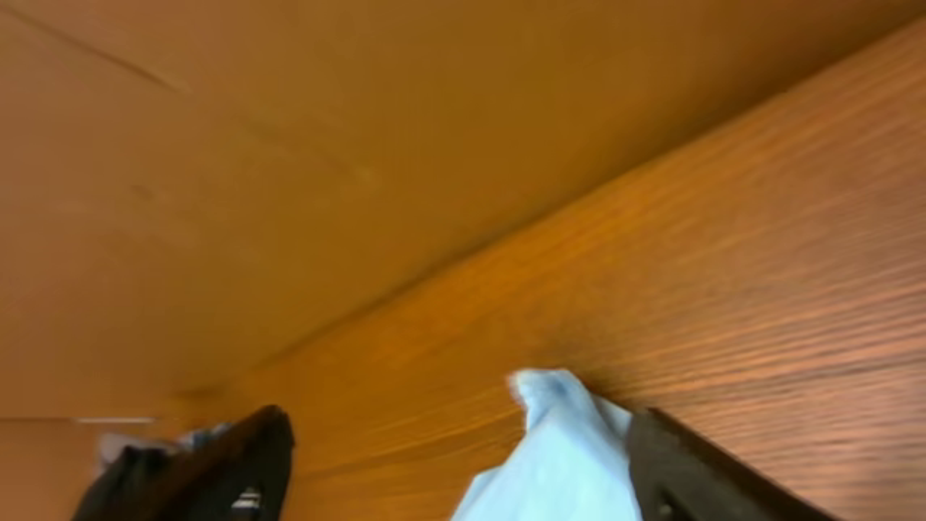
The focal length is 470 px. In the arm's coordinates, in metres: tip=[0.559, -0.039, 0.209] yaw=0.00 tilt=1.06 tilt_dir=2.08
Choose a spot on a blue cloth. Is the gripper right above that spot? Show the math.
Blue cloth: pixel (560, 482)
Going straight down, the gripper lands at: (739, 461)
Offset right in the image ≈ -0.102 m
Offset up in the image ≈ -0.011 m
Image right, in the arm's axes = (cos(yaw), sin(yaw)) = (cos(0.00), sin(0.00)) = (1.000, 0.000)
Image up, in the arm's axes = (-sin(yaw), cos(yaw)) = (0.000, 1.000)
Move = offset right · image right + offset up · image up = -0.102 · (1.000, 0.000) + (-0.011) · (0.000, 1.000) = (-0.102, -0.011) m
Target = tip + move = (0.559, -0.039) + (-0.102, -0.011) = (0.457, -0.050) m
Distance to move = √((-0.102)² + (-0.011)²) = 0.103 m
Lined up (within 0.02 m)? 0.103 ≥ 0.02, so no
